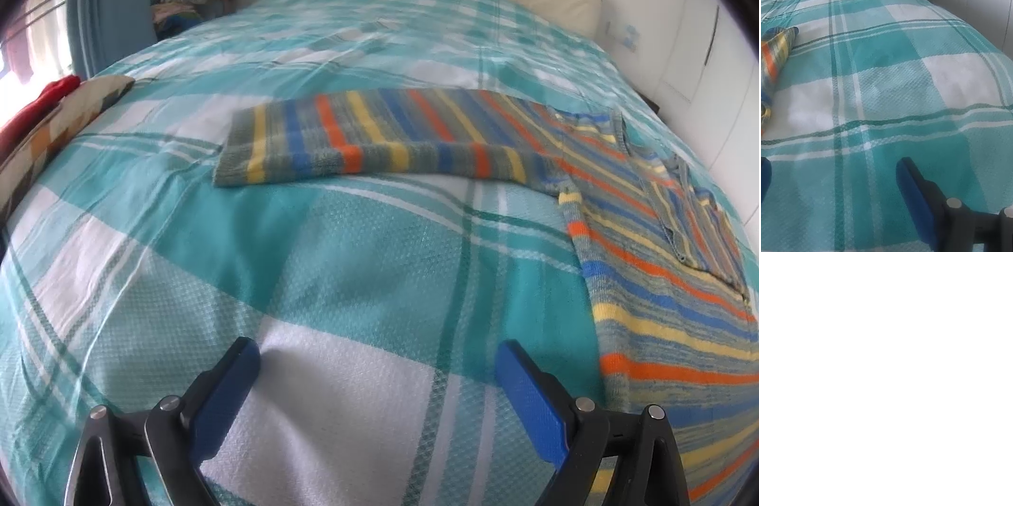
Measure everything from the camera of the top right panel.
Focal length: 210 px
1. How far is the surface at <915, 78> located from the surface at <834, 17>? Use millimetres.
about 201 millimetres
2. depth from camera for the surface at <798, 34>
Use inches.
about 10.9 inches
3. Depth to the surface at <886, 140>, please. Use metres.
about 0.152 metres
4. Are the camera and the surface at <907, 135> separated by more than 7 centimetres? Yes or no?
yes
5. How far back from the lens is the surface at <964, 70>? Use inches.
about 8.0 inches
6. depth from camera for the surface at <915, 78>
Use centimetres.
about 19.6 centimetres
